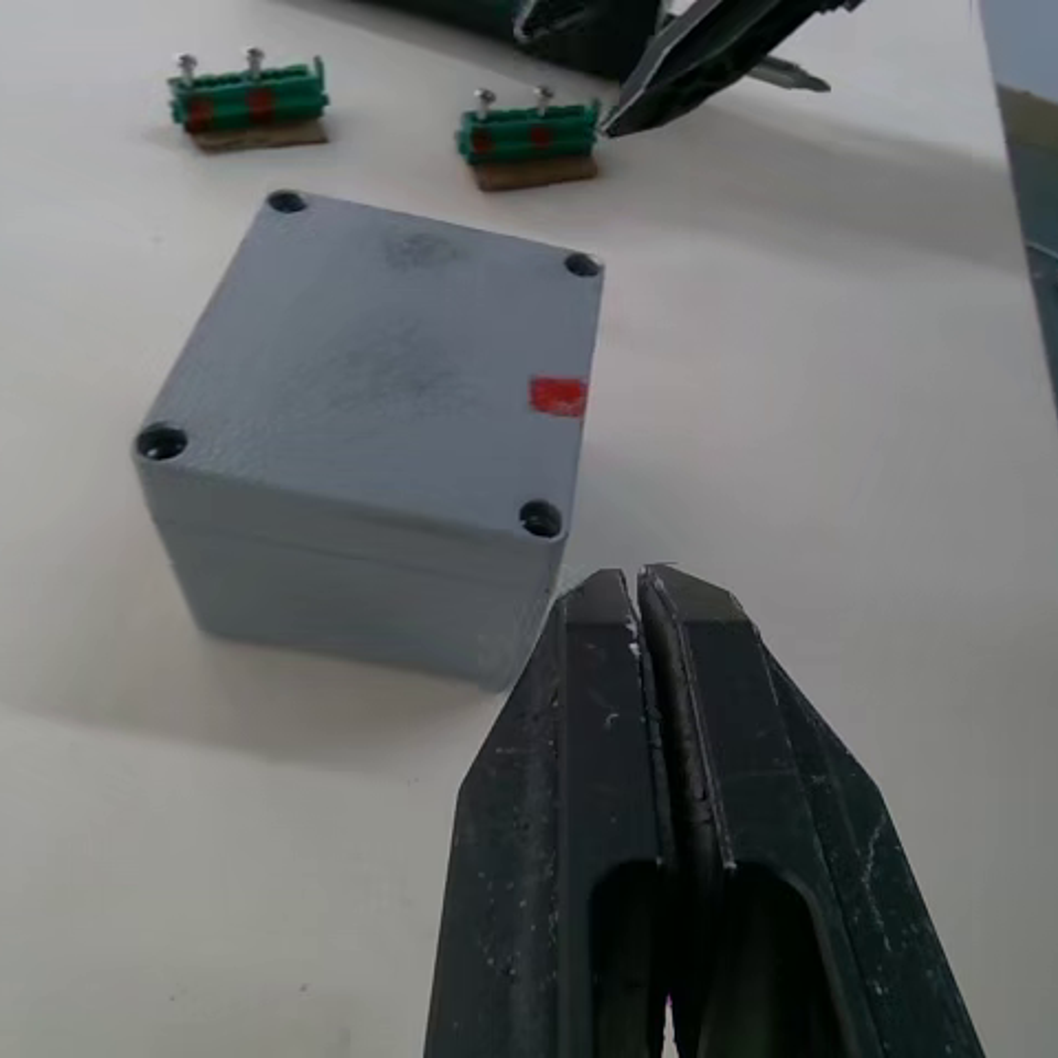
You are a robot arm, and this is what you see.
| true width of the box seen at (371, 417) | 7.0 cm |
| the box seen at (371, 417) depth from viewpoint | 14.7 cm |
